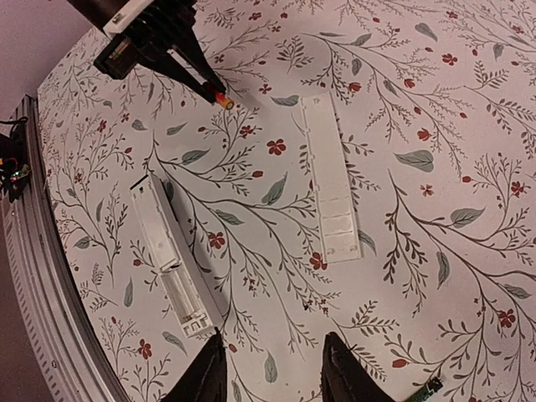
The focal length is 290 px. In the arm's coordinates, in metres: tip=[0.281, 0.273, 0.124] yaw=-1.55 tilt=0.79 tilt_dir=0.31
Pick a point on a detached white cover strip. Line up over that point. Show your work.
Detached white cover strip: at (337, 224)
Where the gripper would land: (315, 314)
Offset right in the image ~ 0.020 m
Offset up in the image ~ 0.068 m
Image right, in the arm's axes = (cos(yaw), sin(yaw)) = (cos(-1.55), sin(-1.55)) = (0.021, -1.000)
Image up, in the arm's axes = (-sin(yaw), cos(yaw)) = (1.000, 0.021)
Move = offset right * image right + offset up * image up = 0.020 * (0.021, -1.000) + 0.068 * (1.000, 0.021) = (0.068, -0.019) m
Target = tip + move = (0.281, 0.273) + (0.068, -0.019) = (0.349, 0.254) m
Distance to move = sqrt(0.068**2 + (-0.019)**2) = 0.071 m
Already lined up (within 0.02 m)? 0.071 >= 0.02, so no
